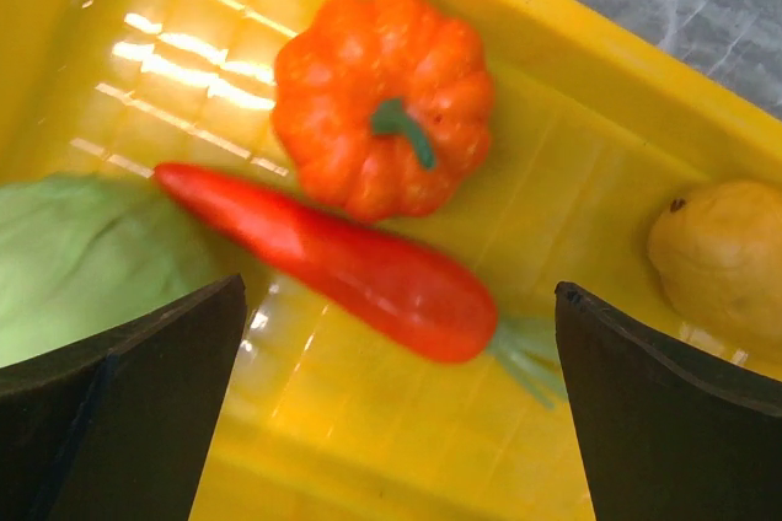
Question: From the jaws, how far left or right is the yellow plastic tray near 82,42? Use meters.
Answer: left 0.129

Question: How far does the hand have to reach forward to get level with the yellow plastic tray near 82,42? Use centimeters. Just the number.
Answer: 11.0

